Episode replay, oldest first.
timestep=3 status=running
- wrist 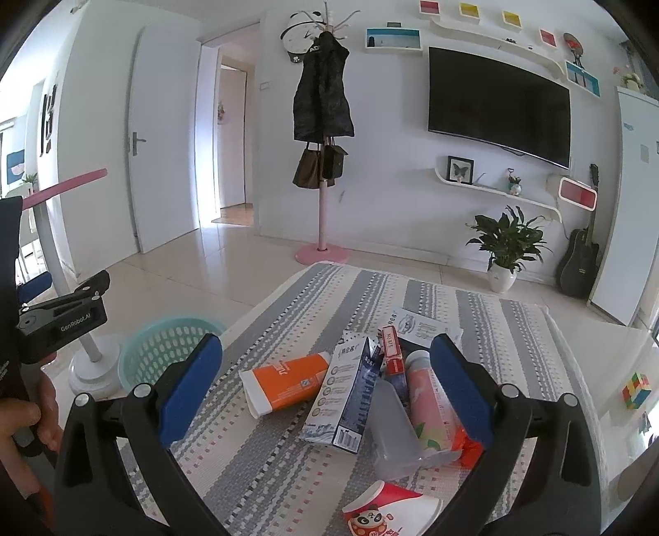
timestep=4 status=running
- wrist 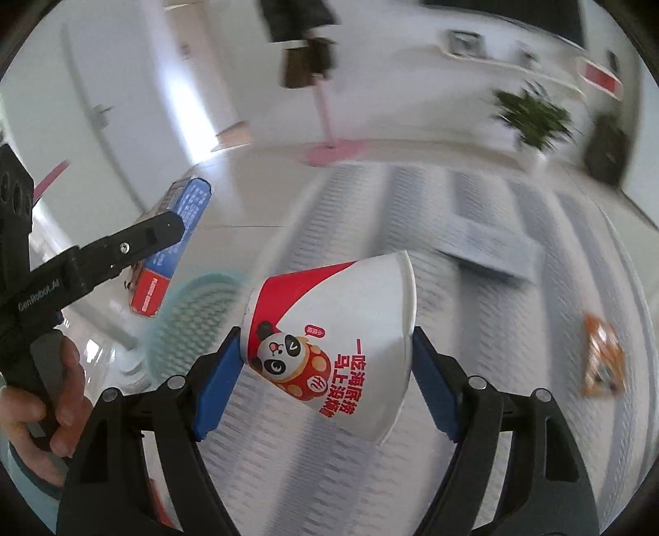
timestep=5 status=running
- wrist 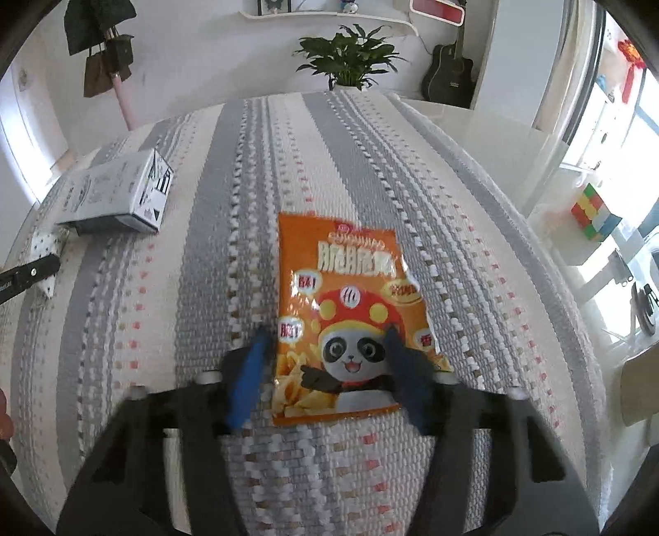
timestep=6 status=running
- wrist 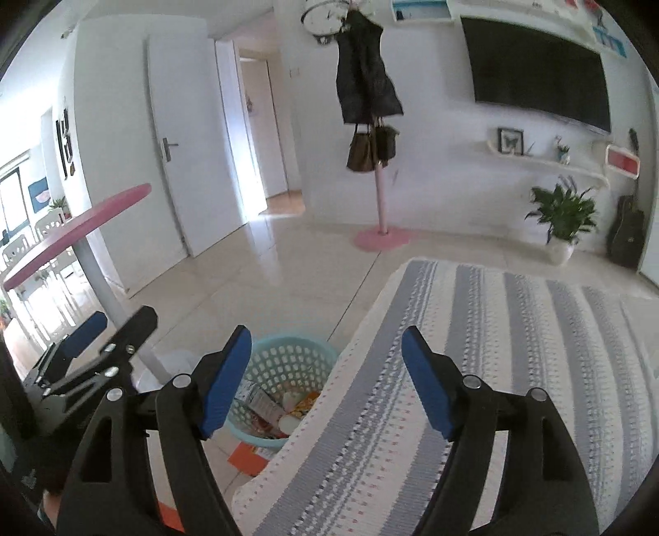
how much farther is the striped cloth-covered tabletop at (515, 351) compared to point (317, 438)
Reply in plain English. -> It's 0.06 m farther away.
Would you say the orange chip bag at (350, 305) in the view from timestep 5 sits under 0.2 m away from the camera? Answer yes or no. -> yes
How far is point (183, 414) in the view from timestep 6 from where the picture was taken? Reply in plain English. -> It's roughly 0.06 m from the lens.
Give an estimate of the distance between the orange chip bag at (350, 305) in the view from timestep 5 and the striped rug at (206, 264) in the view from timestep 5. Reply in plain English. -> Around 0.10 m, point to point.
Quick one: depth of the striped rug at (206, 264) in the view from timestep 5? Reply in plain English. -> Maybe 0.15 m.
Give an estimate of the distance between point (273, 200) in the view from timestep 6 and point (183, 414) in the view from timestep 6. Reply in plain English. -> About 3.30 m.
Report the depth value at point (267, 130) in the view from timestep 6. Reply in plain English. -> Point (267, 130) in the view from timestep 6 sits about 2.97 m away.
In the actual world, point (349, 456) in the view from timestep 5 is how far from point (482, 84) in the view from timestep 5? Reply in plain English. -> I'd say 1.94 m.
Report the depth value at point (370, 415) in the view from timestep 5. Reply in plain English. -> It's 0.10 m away.
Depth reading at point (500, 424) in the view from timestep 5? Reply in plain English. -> The camera is 0.06 m from point (500, 424) in the view from timestep 5.
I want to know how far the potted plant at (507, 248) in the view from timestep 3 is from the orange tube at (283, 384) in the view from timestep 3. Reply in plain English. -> Approximately 1.44 m.
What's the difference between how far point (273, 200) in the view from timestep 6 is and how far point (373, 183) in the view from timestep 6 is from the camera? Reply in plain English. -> Around 1.43 m, I think.
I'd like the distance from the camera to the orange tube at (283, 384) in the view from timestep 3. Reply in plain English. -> Somewhere near 0.26 m.
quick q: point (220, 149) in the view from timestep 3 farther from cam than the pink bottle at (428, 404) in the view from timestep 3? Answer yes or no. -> yes
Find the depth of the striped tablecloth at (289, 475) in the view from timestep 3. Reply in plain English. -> About 0.20 m from the camera.
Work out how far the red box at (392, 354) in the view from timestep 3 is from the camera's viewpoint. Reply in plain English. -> The depth is 0.27 m.
